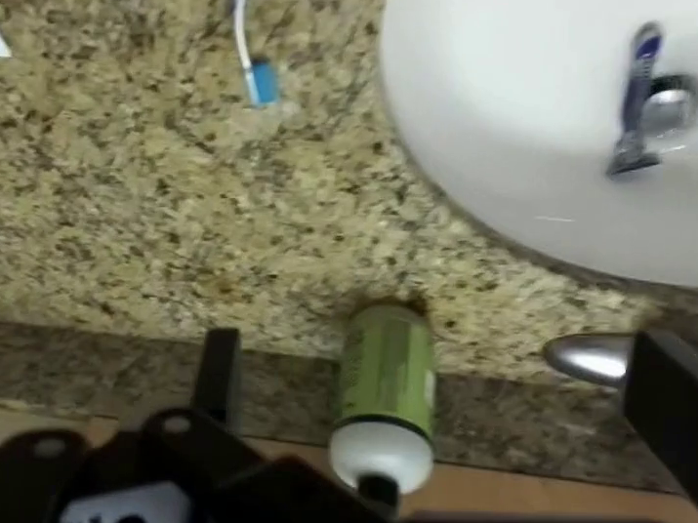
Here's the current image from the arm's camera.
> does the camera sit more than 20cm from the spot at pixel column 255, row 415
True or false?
True.
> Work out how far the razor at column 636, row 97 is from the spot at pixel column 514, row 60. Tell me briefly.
Around 7cm.
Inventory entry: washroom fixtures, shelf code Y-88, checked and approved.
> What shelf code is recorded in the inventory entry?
Y-88
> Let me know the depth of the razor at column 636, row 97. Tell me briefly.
The razor at column 636, row 97 sits about 42cm away.
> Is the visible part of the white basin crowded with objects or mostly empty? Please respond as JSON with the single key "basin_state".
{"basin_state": "mostly empty"}
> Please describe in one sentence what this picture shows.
The picture shows a speckled stone countertop with a green and white bottle near its edge, a white sink containing a blue razor, and dark gripper parts at the borders of the view.
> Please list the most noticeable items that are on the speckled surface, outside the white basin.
Green bottle with white top, thin white item with blue end, shiny silver object
